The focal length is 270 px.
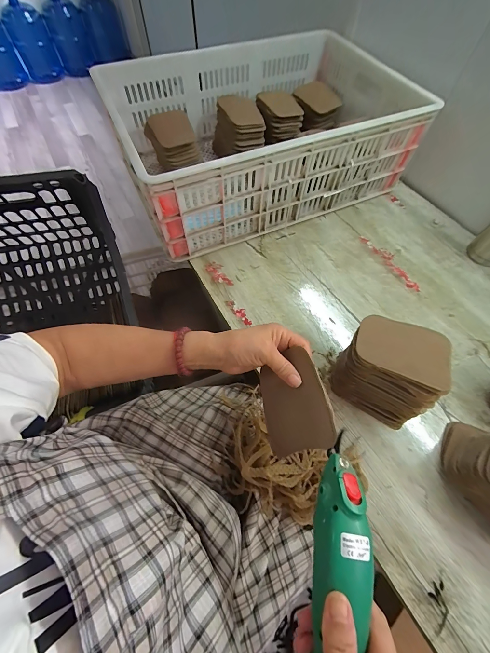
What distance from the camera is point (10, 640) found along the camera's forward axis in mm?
132

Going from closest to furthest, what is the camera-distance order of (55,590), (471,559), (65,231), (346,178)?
(55,590) → (471,559) → (346,178) → (65,231)

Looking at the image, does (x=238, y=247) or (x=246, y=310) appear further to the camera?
(x=238, y=247)

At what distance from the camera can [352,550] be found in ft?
0.684

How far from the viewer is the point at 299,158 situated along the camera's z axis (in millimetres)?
494

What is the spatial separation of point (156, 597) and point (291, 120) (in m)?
0.883

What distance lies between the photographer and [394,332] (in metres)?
0.379

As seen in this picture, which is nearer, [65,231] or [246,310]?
[246,310]

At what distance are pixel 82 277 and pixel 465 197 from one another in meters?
1.031

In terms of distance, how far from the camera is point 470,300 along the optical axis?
0.543m

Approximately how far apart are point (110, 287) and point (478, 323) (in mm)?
870

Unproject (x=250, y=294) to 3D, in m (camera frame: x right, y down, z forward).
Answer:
(0.011, -0.062, 0.533)

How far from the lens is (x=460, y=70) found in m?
0.547

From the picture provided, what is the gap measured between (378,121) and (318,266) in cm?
28.0

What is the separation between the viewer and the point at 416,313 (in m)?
0.521

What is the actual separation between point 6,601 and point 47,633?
0.091 feet

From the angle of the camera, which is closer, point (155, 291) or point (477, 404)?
point (477, 404)

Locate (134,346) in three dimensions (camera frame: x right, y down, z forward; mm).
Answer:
(-131, 23, 323)

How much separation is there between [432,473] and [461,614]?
148mm

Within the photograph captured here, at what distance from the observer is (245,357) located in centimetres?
31.3

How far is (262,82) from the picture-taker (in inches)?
29.14

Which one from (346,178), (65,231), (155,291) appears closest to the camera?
(346,178)

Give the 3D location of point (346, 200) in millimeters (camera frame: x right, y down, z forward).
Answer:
(247, -308, 664)
